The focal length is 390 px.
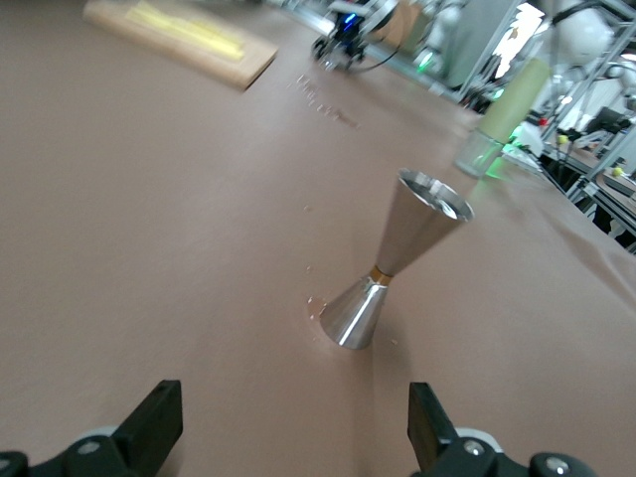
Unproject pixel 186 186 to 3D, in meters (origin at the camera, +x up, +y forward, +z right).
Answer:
(0.048, 0.323, -0.114)

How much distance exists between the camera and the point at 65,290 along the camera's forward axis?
0.659ft

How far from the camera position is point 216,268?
0.263 metres

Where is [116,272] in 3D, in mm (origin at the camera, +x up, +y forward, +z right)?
(-17, 223, -119)

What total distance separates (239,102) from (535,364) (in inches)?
18.61

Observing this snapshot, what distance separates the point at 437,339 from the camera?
0.310 meters

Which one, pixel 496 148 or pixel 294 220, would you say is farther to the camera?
pixel 496 148

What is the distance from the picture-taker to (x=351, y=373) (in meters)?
0.242

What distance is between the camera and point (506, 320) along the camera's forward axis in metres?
0.383

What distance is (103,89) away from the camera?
0.394 metres

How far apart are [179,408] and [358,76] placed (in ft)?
3.993

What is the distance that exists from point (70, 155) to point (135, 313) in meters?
0.159

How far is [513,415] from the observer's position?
276 mm

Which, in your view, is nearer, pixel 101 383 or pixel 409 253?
pixel 101 383

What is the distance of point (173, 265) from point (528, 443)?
0.876 feet

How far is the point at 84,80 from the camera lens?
0.391 meters

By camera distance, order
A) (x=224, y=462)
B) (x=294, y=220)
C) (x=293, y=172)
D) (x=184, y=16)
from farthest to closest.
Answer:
(x=184, y=16)
(x=293, y=172)
(x=294, y=220)
(x=224, y=462)
